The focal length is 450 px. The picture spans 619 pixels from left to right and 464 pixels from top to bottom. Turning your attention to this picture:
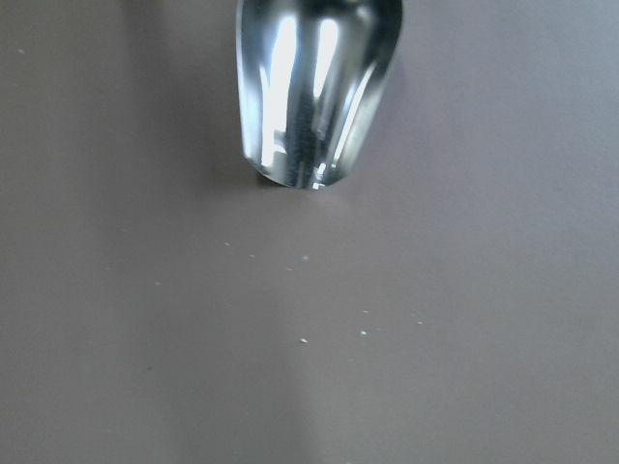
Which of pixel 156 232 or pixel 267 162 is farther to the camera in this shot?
pixel 156 232

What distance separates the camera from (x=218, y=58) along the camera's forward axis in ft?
0.993

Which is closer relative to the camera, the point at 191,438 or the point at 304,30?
the point at 304,30

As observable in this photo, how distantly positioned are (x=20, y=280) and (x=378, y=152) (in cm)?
26.2

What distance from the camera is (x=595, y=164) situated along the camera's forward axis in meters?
0.290

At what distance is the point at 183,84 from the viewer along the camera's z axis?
0.304 m

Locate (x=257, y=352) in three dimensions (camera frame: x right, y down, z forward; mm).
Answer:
(-36, 82, 302)

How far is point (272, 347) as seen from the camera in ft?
0.988

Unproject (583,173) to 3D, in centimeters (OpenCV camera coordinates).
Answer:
(17.8, -3.7, 29.1)

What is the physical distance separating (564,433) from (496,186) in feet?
0.552

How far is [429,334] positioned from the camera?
0.296m

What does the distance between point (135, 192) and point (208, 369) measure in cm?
13.0

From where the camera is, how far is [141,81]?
30.5 centimetres

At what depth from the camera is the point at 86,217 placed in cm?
30.8

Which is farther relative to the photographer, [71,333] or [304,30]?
[71,333]

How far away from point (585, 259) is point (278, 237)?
0.202 meters

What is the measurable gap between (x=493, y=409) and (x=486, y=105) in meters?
0.200

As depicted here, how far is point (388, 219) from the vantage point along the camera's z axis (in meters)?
0.297

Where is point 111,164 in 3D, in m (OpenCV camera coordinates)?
(-0.136, -0.045, 0.307)

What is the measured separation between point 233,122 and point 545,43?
0.695 feet

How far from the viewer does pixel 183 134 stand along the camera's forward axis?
304 millimetres
